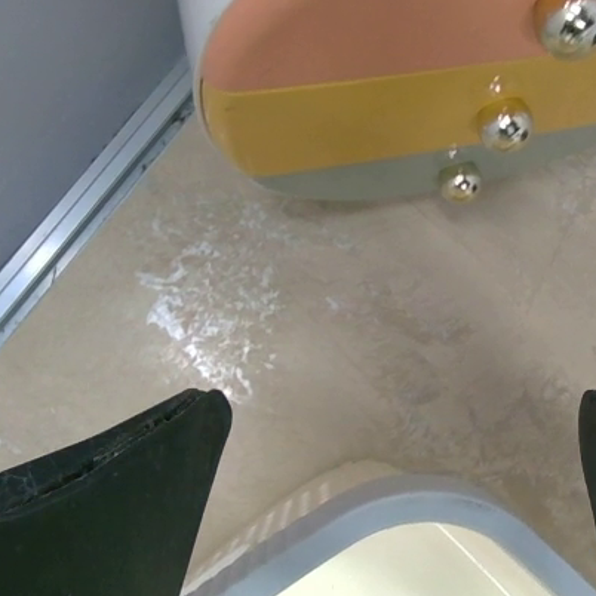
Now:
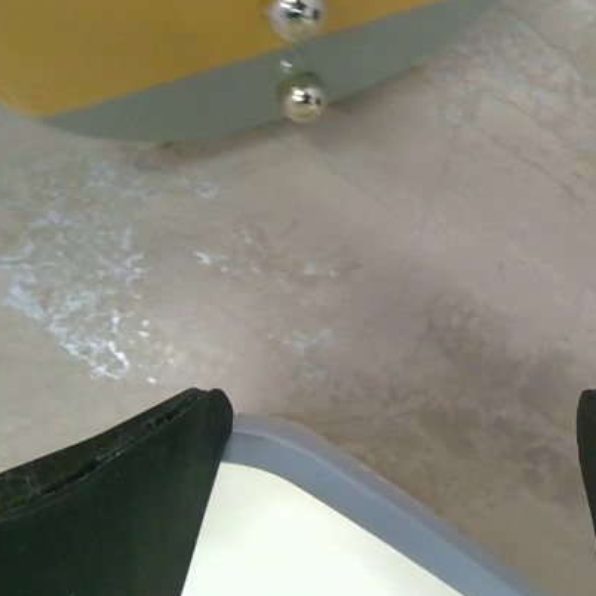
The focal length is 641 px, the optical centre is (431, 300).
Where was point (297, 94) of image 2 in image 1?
[458, 179]
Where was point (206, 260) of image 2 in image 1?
[334, 306]
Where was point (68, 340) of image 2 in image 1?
[202, 362]
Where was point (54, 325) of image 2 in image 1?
[191, 346]
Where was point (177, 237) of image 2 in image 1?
[311, 282]
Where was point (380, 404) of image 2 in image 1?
[471, 461]
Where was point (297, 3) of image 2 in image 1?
[511, 124]
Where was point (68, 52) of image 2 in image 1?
[311, 133]
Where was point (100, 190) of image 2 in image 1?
[250, 229]
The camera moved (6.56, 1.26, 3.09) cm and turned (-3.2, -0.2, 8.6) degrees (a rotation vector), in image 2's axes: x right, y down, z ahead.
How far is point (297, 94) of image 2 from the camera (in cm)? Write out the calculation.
Same point in image 1: (458, 179)
Lens distortion: small
With the camera's turn undone = (458, 179) rotated by (3.2, 0.2, -8.6) degrees = (439, 139)
Shift in x = 439 - 297 = 142 px
Pixels from centre = 439 - 431 = 8 px
Depth = (focal length * move right - pixels from centre * move ahead) / shift = (641 * 6.56 - 8 * 3.09) / 142 = (4204.96 - 24.72) / 142 = 4180.24 / 142 = 29.4 cm
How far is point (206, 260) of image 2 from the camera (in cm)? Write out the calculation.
Same point in image 1: (334, 306)
Lens distortion: small
With the camera's turn undone = (334, 306) rotated by (3.2, 0.2, -8.6) degrees = (336, 285)
Shift in x = 336 - 206 = 130 px
Pixels from centre = 336 - 431 = -95 px
Depth = (focal length * move right - pixels from centre * move ahead) / shift = (641 * 6.56 - (-95) * 3.09) / 130 = (4204.96 - (-293.55)) / 130 = 4498.51 / 130 = 34.6 cm
